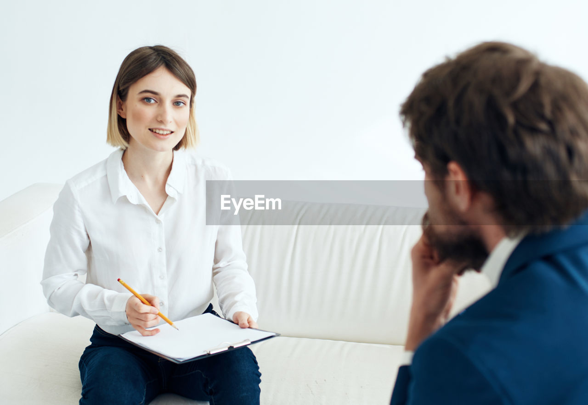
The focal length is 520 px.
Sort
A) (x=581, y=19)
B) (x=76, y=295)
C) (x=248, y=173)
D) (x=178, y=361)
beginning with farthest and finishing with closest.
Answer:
(x=248, y=173)
(x=581, y=19)
(x=76, y=295)
(x=178, y=361)

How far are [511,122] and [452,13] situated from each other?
5.38 feet

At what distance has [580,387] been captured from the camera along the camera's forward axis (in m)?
0.57

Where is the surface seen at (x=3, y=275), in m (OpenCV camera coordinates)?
(-0.95, 0.24, 1.72)

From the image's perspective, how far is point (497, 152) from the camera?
63cm

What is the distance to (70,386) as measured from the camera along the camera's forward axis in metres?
1.38

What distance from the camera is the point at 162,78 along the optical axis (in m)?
1.36

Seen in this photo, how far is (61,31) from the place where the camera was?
8.60 ft

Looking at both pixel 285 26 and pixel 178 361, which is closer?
pixel 178 361

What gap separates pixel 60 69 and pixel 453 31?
6.23 feet

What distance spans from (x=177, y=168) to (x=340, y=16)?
1.13 meters

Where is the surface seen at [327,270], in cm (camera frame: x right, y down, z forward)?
(12, 24, 182)

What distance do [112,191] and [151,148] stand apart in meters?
0.15

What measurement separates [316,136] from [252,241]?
2.07 ft

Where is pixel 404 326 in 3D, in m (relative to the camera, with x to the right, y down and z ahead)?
(0.36, 0.41, 1.72)

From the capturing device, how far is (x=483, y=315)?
591 mm

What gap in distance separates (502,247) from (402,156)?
157 cm

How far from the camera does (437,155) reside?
70 centimetres

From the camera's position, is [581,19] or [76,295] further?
[581,19]

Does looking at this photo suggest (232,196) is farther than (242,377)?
Yes

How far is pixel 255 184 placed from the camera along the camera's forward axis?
240 cm

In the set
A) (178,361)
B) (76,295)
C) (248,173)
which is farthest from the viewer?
(248,173)

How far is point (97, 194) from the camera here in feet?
4.49
